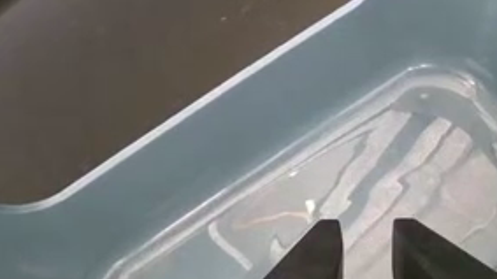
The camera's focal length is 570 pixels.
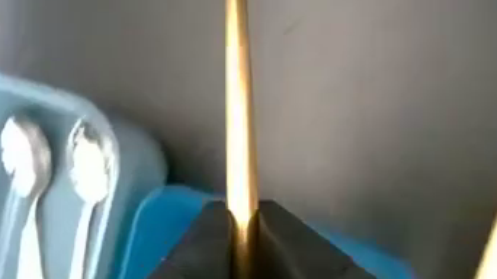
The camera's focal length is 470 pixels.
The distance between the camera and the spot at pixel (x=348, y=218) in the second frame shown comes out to 25.8 cm.
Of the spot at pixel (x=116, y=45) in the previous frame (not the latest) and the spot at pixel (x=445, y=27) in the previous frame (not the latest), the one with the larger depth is the spot at pixel (x=116, y=45) in the previous frame (not the latest).
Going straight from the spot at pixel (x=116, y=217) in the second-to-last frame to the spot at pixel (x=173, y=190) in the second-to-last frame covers 2.1 cm.
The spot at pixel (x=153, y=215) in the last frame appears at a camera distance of 22.4 cm.
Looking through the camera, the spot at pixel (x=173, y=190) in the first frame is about 20.6 cm away.
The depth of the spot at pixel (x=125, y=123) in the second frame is 28.2 cm.
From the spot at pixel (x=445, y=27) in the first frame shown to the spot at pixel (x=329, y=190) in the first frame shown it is 7.2 cm.
